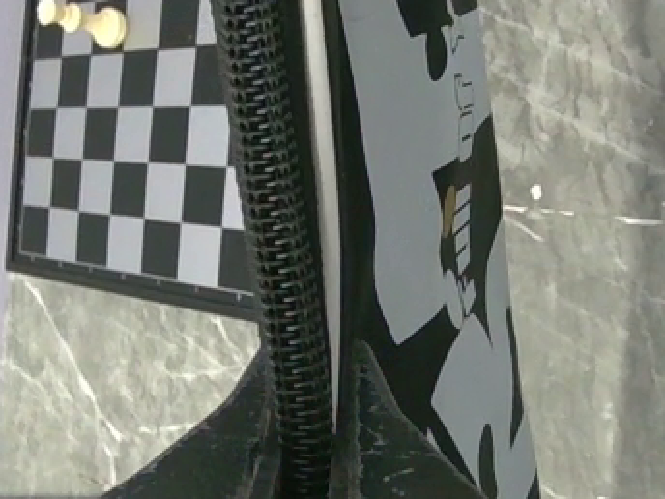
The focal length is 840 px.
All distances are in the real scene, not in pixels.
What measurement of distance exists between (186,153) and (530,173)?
0.720 feet

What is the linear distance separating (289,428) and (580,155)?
31.1 centimetres

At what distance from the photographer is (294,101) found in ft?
0.310

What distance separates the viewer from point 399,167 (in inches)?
5.60

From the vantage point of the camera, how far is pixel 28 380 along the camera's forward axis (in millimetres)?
653

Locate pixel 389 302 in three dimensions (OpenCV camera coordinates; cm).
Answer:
(1.0, 0.9, 13.7)

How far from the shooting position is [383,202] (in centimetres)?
13.5

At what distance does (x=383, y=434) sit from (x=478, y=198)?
0.324 ft

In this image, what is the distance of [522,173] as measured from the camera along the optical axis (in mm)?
396

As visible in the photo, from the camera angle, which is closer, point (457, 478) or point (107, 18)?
point (457, 478)

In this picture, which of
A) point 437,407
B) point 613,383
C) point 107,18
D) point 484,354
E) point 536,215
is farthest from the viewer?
point 107,18

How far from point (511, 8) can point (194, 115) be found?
205mm

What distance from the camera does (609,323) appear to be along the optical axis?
0.368m

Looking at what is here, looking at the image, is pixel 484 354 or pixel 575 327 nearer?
pixel 484 354

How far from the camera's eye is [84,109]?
0.580 meters

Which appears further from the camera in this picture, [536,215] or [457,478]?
[536,215]

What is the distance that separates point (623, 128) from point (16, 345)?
49.8cm

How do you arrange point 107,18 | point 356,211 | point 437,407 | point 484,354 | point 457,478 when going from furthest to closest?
point 107,18, point 484,354, point 437,407, point 356,211, point 457,478

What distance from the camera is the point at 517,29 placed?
1.312 feet

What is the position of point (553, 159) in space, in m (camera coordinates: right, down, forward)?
(0.104, -0.042, 0.387)

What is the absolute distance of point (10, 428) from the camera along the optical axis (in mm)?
667

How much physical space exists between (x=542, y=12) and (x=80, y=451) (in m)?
0.441

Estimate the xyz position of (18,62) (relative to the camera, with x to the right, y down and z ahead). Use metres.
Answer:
(-0.247, -0.147, 0.666)
